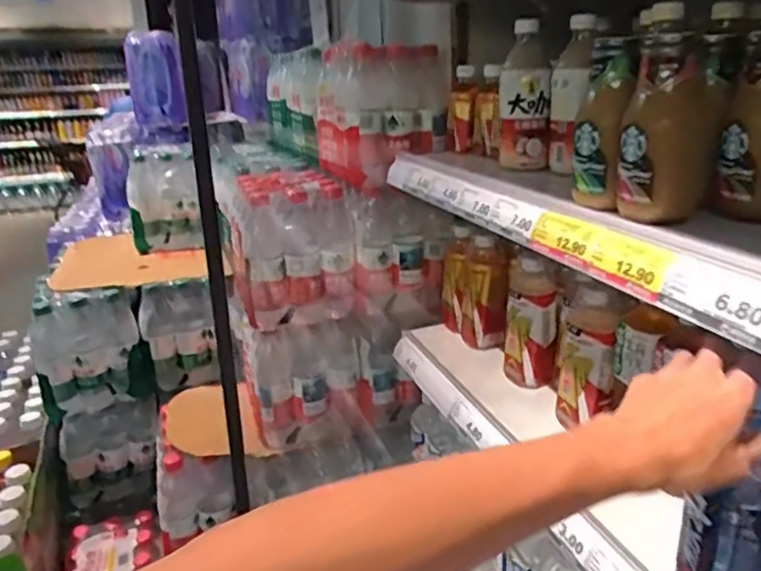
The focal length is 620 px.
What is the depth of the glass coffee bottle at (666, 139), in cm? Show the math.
Endpoints: (686, 32), (650, 224)
Actual size ≈ 16.7 cm
Size in pixels = √((686 - 650)² + (224 - 32)²) = 195 px
Depth = focal length × actual size / size in pixels = 620 × 16.7 / 195 = 53.1 cm
